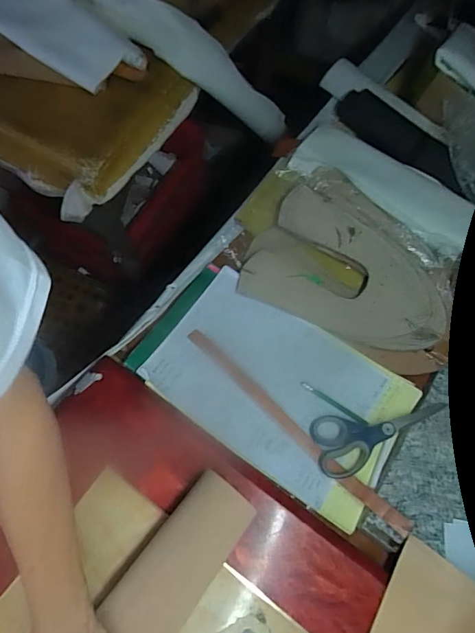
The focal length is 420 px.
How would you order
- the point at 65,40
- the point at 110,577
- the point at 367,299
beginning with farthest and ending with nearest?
the point at 65,40, the point at 367,299, the point at 110,577

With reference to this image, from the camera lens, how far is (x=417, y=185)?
73.1 centimetres

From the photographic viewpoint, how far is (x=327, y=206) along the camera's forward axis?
69.9 cm

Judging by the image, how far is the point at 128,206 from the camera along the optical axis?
134.3 cm

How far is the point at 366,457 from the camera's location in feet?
1.843

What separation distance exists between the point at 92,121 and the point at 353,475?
76.1 cm

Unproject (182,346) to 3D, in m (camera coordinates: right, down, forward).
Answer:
(-0.078, 0.042, 0.595)

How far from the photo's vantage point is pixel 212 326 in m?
0.612

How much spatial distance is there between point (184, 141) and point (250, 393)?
1.026 meters

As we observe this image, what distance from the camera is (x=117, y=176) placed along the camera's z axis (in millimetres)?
804

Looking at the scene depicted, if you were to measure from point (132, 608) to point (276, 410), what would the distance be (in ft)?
0.919

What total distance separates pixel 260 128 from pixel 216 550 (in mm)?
927

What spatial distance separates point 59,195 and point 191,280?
423mm

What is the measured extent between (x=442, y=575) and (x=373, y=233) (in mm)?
483

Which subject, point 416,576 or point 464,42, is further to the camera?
point 464,42

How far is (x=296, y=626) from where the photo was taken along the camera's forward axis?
455mm

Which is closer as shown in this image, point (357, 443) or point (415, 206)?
point (357, 443)

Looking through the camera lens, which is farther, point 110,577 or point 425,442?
point 425,442

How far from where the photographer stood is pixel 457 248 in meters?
0.666

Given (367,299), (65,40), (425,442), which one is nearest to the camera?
(425,442)

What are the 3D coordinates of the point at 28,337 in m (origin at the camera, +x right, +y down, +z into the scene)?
(-0.124, 0.012, 0.252)

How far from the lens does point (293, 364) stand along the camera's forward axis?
611mm

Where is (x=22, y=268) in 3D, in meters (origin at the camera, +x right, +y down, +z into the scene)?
(-0.125, -0.028, 0.246)
